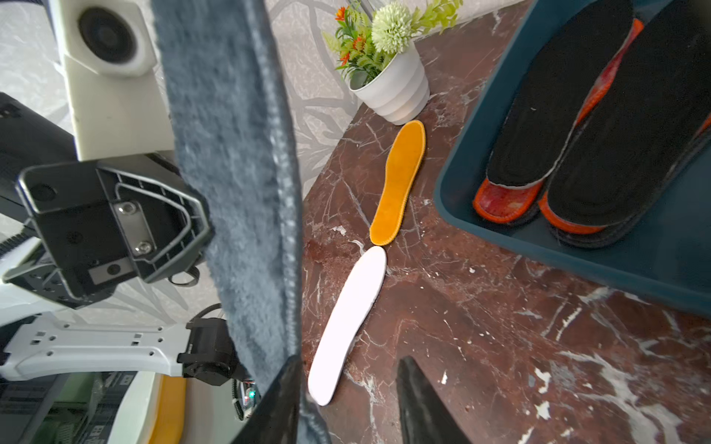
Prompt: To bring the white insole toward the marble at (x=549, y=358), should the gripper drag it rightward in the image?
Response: yes

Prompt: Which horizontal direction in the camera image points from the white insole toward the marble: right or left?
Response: right

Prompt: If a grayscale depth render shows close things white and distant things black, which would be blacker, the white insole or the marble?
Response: the white insole

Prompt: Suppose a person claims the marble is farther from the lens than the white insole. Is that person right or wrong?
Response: wrong

